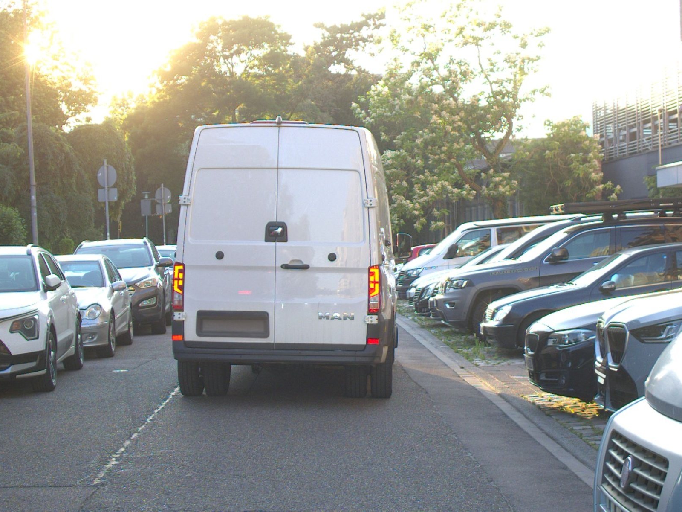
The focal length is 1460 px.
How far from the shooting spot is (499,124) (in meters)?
65.1

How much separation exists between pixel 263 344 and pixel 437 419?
65.9 inches

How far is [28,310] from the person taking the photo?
14.6 m

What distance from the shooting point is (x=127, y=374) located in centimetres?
1718

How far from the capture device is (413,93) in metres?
66.8

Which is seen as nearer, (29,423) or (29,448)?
(29,448)

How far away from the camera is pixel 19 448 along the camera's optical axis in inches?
425

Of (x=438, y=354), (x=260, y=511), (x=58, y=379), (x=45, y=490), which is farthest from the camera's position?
(x=438, y=354)

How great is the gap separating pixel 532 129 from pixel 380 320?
192 feet

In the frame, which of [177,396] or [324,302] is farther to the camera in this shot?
[177,396]

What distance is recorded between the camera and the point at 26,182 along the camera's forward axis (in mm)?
45473

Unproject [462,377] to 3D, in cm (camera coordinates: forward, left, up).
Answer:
(1699, -141, -140)

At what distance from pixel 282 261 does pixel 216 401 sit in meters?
1.75

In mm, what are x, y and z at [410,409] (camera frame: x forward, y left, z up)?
(13332, -635, -1392)

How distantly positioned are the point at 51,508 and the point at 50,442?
9.09ft

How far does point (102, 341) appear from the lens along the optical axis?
64.0ft

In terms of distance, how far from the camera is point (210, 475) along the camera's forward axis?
31.5 ft

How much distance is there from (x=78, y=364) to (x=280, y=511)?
382 inches

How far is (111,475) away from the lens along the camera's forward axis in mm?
9700

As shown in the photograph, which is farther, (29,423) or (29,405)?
(29,405)

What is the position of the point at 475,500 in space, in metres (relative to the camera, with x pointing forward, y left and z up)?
(8.62, -0.79, -1.43)

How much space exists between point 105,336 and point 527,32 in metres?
50.1

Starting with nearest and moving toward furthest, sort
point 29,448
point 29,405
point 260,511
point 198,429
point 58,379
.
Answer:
1. point 260,511
2. point 29,448
3. point 198,429
4. point 29,405
5. point 58,379
